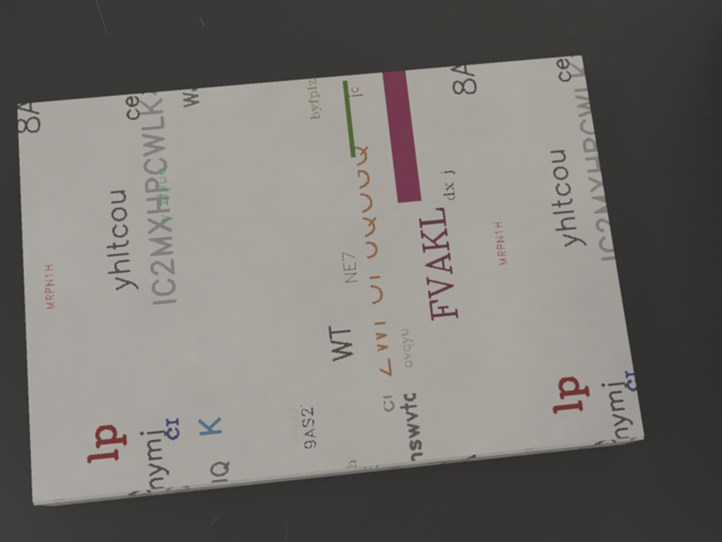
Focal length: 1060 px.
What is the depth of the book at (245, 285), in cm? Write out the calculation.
Physical size: about 21.1 cm
Edge pixels: (25, 305), (613, 254)
Apparent size = sqrt((613 - 25)^2 + (305 - 254)^2) = 590 px
Depth = focal length * physical size / apparent size = 1060 * 21.1 / 590 = 37.9 cm
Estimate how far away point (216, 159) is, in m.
0.389
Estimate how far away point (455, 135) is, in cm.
39.4
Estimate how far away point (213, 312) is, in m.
0.376
